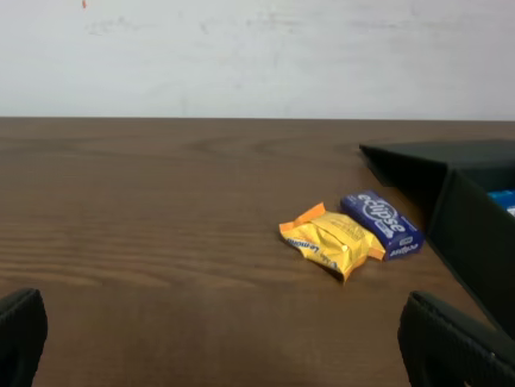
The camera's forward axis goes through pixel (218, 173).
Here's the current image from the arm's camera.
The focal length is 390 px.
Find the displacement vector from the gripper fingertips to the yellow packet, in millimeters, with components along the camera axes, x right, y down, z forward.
(96, 23, 234)
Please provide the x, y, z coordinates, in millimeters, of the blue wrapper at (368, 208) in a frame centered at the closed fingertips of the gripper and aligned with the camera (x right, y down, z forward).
(143, 0, 273)
